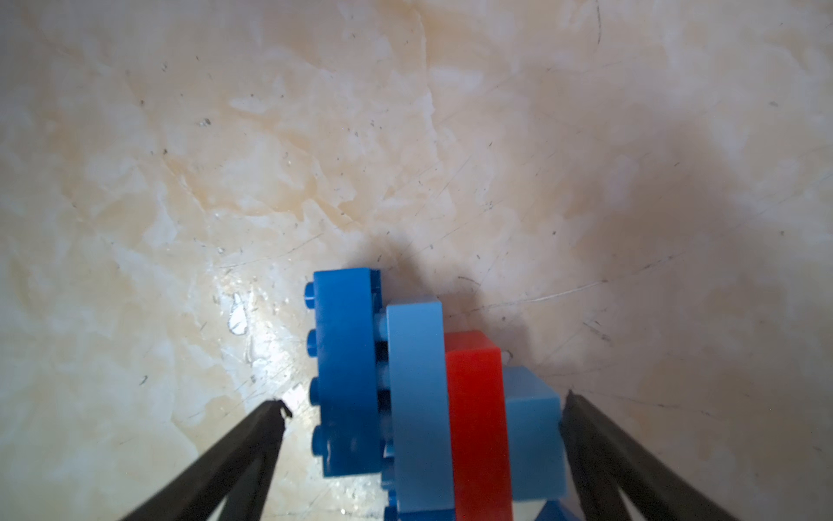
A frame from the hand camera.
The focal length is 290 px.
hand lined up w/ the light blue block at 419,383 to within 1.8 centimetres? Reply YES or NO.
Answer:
YES
